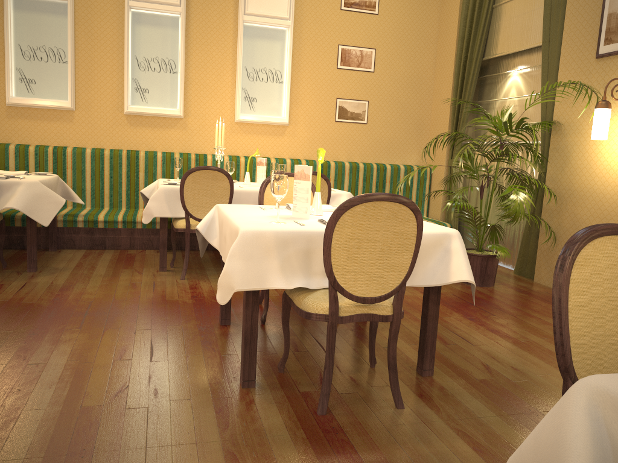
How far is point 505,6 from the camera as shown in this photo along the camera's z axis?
5.85m

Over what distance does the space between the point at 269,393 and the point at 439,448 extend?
2.58ft

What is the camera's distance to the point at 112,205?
607 centimetres

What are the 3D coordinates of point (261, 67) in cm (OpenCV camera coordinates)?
(-58, -201, 653)

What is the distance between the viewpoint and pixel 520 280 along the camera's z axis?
518 centimetres

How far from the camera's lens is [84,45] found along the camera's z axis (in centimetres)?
591

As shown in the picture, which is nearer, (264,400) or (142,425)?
(142,425)

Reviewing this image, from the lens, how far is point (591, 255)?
1350 millimetres

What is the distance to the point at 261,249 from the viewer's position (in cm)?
235

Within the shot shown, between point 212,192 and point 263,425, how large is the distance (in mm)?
2592

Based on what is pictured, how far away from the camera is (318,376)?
266 centimetres

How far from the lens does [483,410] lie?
239cm

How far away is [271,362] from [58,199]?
8.80 feet

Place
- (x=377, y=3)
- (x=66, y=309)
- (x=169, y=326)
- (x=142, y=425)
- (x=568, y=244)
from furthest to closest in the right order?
1. (x=377, y=3)
2. (x=66, y=309)
3. (x=169, y=326)
4. (x=142, y=425)
5. (x=568, y=244)

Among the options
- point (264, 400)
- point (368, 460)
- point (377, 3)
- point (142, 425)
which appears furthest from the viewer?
point (377, 3)

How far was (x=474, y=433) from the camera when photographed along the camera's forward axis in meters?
2.18

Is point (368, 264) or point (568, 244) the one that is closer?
point (568, 244)

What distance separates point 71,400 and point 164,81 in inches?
187

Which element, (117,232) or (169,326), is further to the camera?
(117,232)

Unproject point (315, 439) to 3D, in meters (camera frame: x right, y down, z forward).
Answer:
(0.03, 0.80, 2.06)

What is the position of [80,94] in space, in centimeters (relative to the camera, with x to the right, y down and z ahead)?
(-255, -153, 598)

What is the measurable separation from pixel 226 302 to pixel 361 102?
5094 mm

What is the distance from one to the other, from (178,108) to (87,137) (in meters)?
1.06
